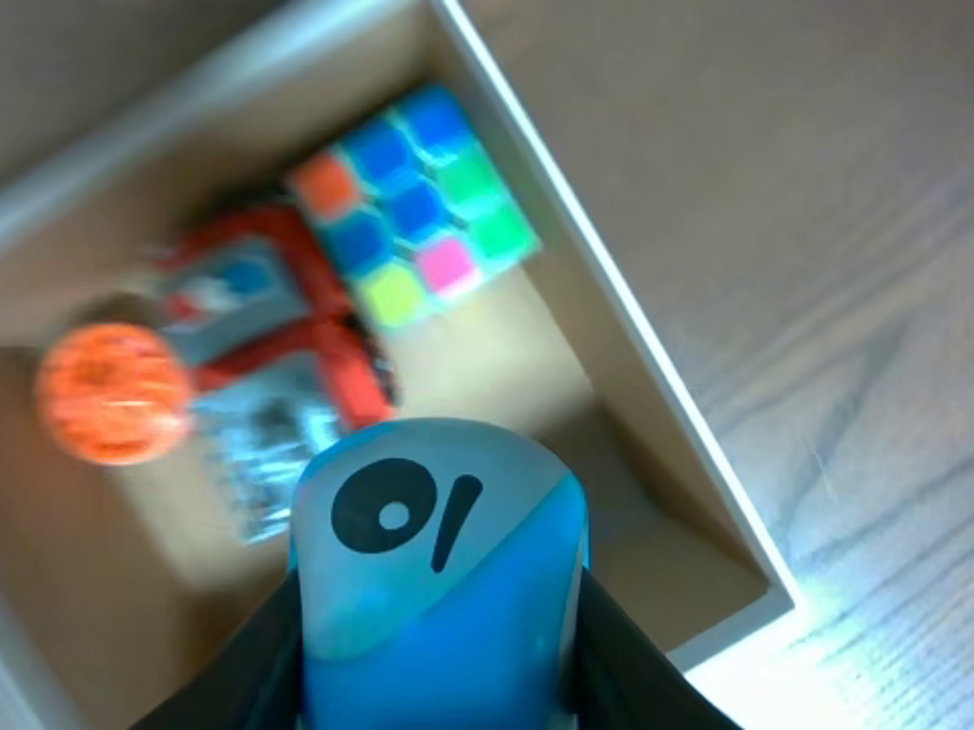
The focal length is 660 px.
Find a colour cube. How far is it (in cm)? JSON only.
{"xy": [406, 199], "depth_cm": 19.6}
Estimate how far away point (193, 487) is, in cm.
26.2
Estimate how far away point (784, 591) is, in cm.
16.3
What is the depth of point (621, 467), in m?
0.259
